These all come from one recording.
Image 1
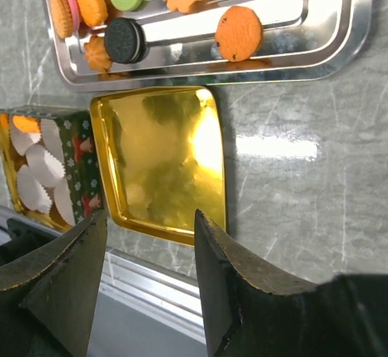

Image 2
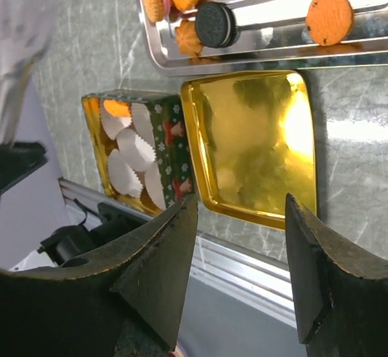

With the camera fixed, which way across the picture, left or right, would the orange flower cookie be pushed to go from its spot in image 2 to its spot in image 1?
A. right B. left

B.

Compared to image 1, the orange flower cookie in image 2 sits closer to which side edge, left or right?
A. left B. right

B.

